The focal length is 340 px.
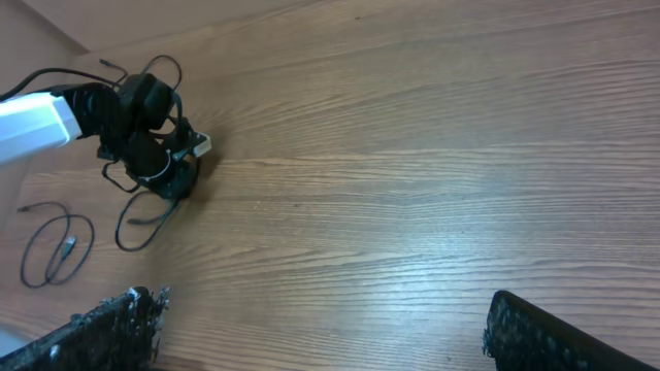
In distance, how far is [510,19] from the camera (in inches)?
21.74

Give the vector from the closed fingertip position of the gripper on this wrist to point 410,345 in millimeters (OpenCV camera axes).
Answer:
(111, 178, 343)

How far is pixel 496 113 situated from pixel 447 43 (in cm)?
16.2

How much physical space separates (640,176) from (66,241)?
1.016 meters

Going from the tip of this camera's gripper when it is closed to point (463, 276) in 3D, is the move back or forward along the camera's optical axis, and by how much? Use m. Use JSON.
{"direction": "forward", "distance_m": 0.350}

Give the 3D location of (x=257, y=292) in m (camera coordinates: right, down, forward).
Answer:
(-0.111, 0.174, 0.535)

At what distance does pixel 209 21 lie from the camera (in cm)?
81.3

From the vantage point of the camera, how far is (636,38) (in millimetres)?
476

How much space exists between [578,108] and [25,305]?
1.078 meters

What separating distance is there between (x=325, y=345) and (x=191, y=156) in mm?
428

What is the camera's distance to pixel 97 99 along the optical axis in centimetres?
40.4

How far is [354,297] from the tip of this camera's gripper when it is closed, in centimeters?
41.1

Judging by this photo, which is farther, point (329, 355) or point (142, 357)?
point (329, 355)

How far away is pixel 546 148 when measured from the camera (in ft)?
1.526

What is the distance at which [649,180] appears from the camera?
41.3 cm

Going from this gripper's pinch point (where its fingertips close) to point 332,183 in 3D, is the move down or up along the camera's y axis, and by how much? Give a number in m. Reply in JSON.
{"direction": "up", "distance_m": 0.034}

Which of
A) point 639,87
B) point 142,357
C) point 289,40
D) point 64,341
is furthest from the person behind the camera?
point 289,40

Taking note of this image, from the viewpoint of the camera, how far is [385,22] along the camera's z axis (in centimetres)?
63.8

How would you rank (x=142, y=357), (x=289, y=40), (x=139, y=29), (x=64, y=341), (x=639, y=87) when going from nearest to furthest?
(x=64, y=341), (x=142, y=357), (x=639, y=87), (x=289, y=40), (x=139, y=29)

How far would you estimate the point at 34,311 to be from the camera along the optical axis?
68.1cm

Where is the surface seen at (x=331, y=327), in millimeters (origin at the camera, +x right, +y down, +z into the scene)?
(7, 206, 479)

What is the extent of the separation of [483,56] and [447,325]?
422 millimetres

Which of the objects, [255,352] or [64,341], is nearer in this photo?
[64,341]

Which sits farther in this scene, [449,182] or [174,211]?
[174,211]

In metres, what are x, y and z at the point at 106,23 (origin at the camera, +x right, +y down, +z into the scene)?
(-0.568, -0.415, 0.854)

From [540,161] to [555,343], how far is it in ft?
1.544

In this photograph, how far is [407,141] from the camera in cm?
53.8
